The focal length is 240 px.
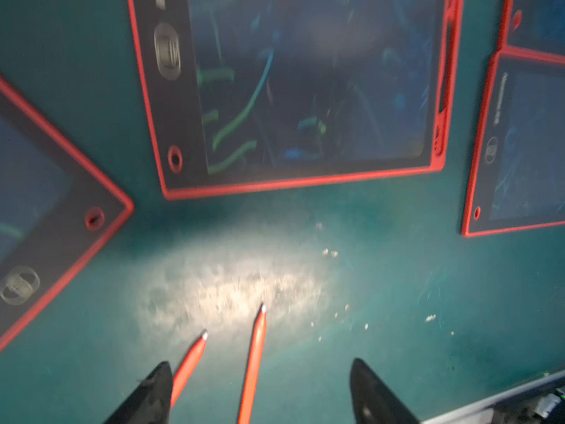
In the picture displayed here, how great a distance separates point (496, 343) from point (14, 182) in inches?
18.16

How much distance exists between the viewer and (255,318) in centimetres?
17.6

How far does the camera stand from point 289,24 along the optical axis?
153 mm

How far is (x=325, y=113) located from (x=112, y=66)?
0.13 m

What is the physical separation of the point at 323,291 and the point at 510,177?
21.2 cm

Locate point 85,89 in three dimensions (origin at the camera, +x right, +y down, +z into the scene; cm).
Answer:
(-10.4, -6.0, 12.0)

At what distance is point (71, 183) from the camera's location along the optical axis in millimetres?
122

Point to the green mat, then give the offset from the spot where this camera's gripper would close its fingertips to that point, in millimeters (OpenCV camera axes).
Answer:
(385, 278), offset (99, 0, 125)

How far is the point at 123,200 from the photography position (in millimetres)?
132

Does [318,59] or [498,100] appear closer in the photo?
[318,59]

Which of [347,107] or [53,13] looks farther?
[347,107]

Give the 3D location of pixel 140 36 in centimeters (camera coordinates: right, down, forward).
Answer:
(-7.6, -8.7, 12.6)

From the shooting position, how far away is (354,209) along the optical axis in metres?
0.19

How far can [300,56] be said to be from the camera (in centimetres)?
15.9

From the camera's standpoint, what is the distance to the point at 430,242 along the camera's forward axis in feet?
0.75

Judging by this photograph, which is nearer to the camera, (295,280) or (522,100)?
(295,280)

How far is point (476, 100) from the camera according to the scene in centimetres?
21.9

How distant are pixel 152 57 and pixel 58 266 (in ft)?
0.40
